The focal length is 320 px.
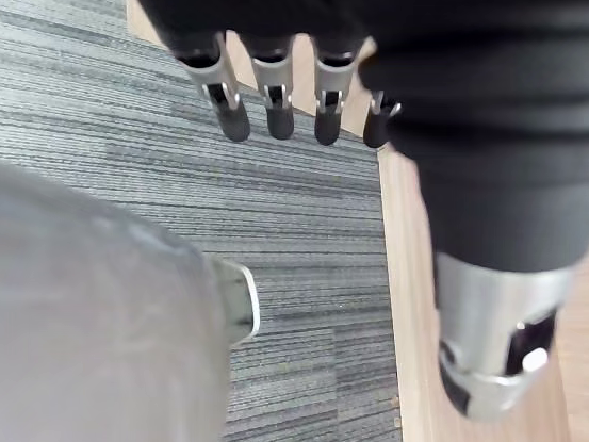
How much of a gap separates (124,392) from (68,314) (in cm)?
2.3

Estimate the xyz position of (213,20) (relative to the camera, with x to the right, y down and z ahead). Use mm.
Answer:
(-15, -37, 61)

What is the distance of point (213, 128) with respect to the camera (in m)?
0.478

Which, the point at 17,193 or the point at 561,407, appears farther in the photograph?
the point at 561,407

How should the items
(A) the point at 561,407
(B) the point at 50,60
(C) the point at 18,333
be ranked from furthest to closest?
(A) the point at 561,407
(B) the point at 50,60
(C) the point at 18,333

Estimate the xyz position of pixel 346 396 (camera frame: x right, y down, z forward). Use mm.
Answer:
(79, 264, 481)

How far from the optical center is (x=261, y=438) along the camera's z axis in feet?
1.391

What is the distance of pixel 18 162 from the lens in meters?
0.384

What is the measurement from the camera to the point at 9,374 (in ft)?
0.217

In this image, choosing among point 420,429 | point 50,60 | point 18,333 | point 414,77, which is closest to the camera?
point 414,77

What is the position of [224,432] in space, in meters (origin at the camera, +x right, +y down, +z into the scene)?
(-0.086, 0.262, 0.409)

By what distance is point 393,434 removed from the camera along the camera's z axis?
499 mm

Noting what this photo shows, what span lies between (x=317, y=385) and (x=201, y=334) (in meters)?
0.409

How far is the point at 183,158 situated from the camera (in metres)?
0.455

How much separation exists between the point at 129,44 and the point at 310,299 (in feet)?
1.436

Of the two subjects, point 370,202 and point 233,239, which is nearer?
point 233,239

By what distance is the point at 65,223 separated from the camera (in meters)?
0.089

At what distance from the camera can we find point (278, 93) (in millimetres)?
118

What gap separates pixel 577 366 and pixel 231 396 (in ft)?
1.988

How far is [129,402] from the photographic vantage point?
83mm

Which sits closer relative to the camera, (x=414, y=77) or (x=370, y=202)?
(x=414, y=77)

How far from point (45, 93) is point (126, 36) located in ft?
0.422

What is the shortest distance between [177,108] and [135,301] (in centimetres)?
42.8
